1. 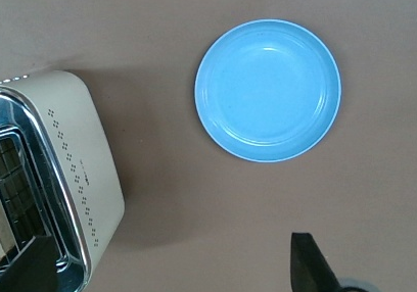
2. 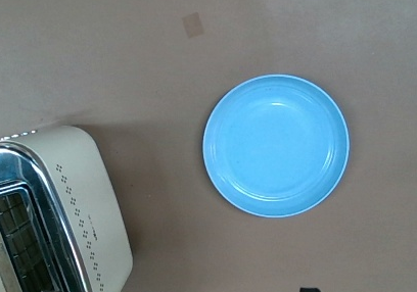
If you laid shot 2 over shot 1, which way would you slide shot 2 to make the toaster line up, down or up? up
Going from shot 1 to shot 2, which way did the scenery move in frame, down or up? down
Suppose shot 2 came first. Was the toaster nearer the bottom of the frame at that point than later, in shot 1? yes
